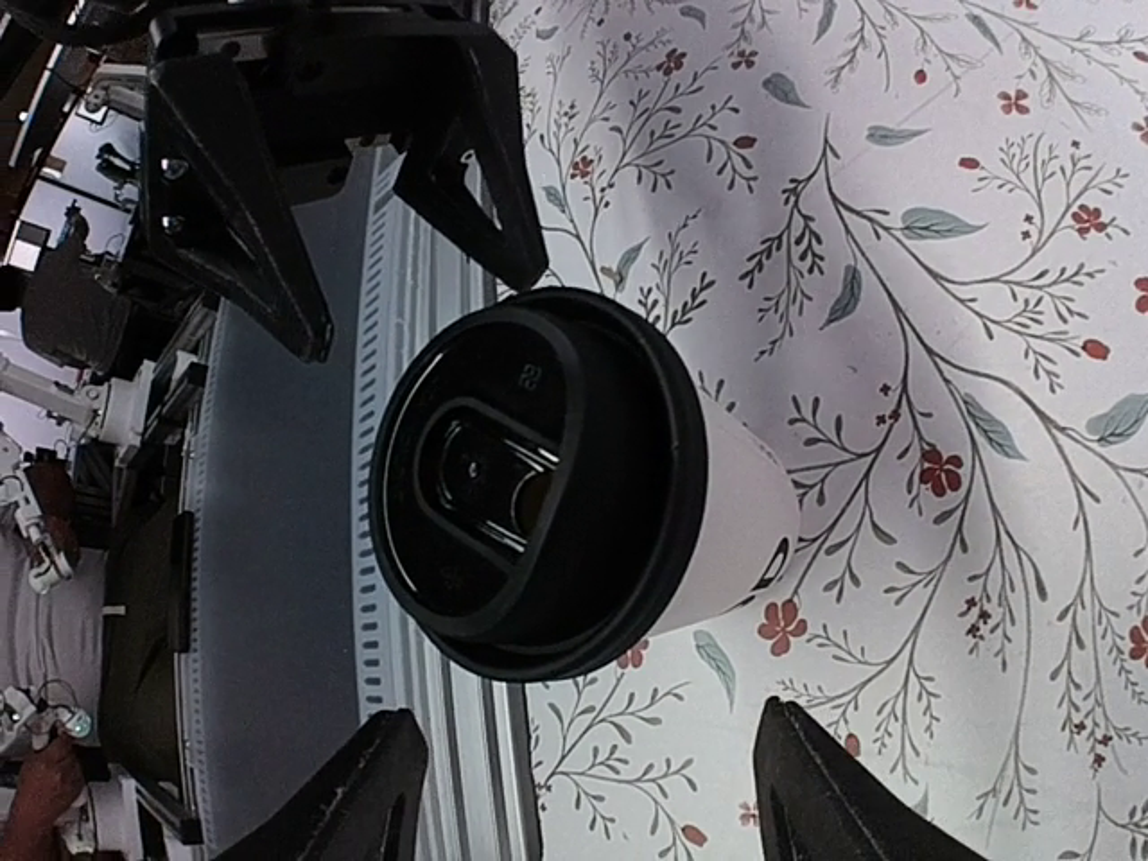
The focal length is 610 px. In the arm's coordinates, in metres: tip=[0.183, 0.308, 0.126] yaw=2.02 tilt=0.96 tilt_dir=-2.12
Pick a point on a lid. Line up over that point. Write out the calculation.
Lid: at (576, 582)
Where the gripper would land: (804, 668)
Offset right in the picture ≈ -0.002 m
Offset up in the picture ≈ 0.028 m
Picture right, in the arm's axes = (cos(yaw), sin(yaw)) = (cos(2.02), sin(2.02)) = (-0.434, 0.901)
Picture up, in the arm's axes = (-sin(yaw), cos(yaw)) = (-0.901, -0.434)
Move = offset right × picture right + offset up × picture up = -0.002 × (-0.434, 0.901) + 0.028 × (-0.901, -0.434) = (-0.024, -0.014) m
Target = tip + move = (0.183, 0.308) + (-0.024, -0.014) = (0.159, 0.294) m
Length of the move = √((-0.024)² + (-0.014)²) = 0.028 m
Lined up before moving (within 0.02 m)? 0.028 ≥ 0.02, so no
